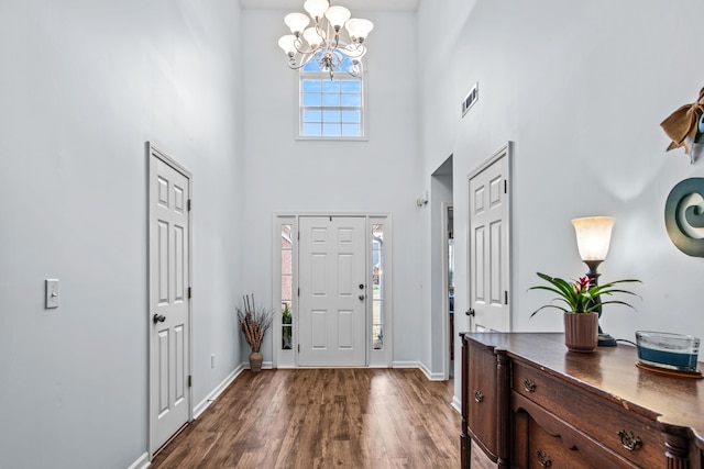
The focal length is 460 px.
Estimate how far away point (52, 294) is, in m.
1.932
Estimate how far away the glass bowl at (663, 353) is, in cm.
121.1
